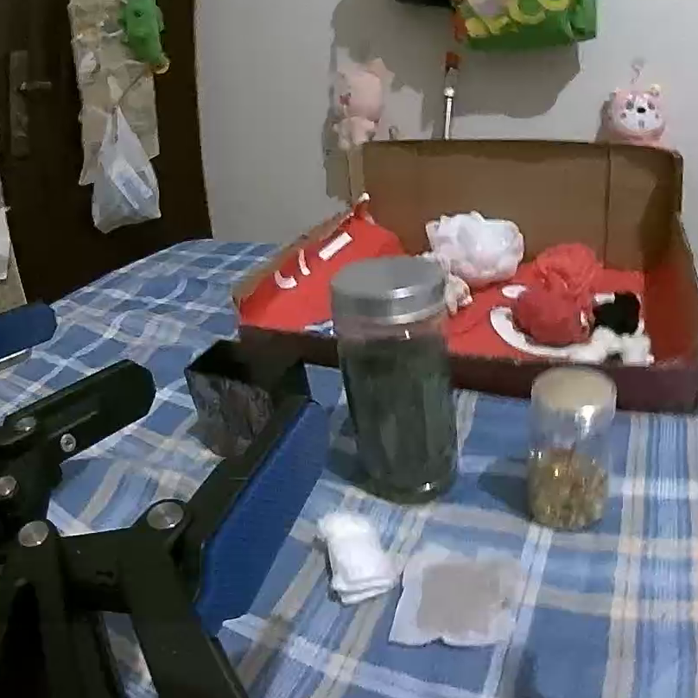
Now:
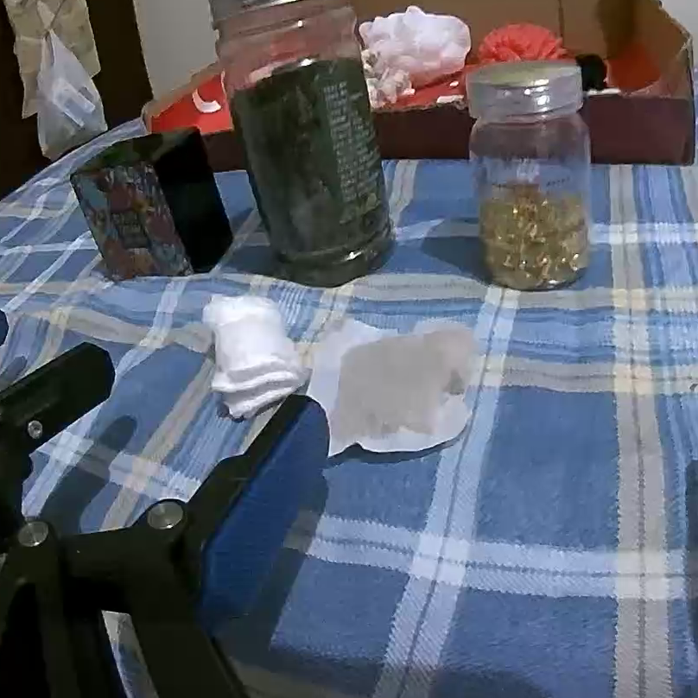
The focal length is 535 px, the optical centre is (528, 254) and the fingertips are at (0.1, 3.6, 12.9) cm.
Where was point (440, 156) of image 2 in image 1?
[496, 393]
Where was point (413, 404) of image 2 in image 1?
[476, 614]
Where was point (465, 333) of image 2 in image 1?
[512, 564]
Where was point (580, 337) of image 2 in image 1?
[591, 573]
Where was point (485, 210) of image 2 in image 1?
[533, 467]
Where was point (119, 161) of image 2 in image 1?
[234, 372]
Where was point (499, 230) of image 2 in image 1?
[543, 485]
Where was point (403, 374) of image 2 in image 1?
[469, 590]
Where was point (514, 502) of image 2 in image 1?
[538, 681]
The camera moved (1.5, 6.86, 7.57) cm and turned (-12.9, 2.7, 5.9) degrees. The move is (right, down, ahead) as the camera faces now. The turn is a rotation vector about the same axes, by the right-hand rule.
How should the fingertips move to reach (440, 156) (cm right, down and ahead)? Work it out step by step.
Match in image 1: (496, 393)
Lens distortion: small
Corrected for the turn = (496, 393) rotated by (12.9, -2.7, -5.9) degrees = (480, 274)
Parallax in y = 274 - 156 = 118 px
Pixels from centre = 274 - 254 = 20 px
Depth = (focal length * move down - pixels from centre * move ahead) / parallax = (535 * 6.86 - 20 * 7.57) / 118 = (3670.1 - 151.4) / 118 = 3518.7 / 118 = 29.8 cm
Right of the camera ~ -5.0 cm
Down from the camera ~ -5.6 cm
Offset = (right, down, depth) - fingertips = (-5.0, -5.6, 29.8) - (0.1, 3.6, 12.9) = (-5.1, -9.2, 16.9) cm
Is that point where the fingertips would close? no
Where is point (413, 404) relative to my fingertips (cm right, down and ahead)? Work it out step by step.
Match in image 1: (476, 614)
Lens distortion: large, but it has little effect on this depth
Corrected for the turn = (476, 614) rotated by (12.9, -2.7, -5.9) degrees = (485, 465)
Parallax in x = 485 - 413 = 72 px
Pixels from centre = 485 - 528 = -43 px
Depth = (focal length * move right - pixels from centre * move ahead) / parallax = (535 * 1.5 - (-43) * 7.57) / 72 = (802.5 - (-325.51)) / 72 = 1128.01 / 72 = 15.7 cm
Right of the camera ~ -3.5 cm
Down from the camera ~ 4.6 cm
Offset = (right, down, depth) - fingertips = (-3.5, 4.6, 15.7) - (0.1, 3.6, 12.9) = (-3.6, 1.0, 2.8) cm
Is that point where the fingertips would close? no
